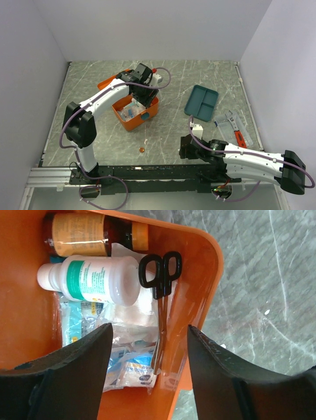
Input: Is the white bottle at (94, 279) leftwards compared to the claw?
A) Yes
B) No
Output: A
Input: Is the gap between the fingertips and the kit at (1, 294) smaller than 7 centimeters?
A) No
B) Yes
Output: A
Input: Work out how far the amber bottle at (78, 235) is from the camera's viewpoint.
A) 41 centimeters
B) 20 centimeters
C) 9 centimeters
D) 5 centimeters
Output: B
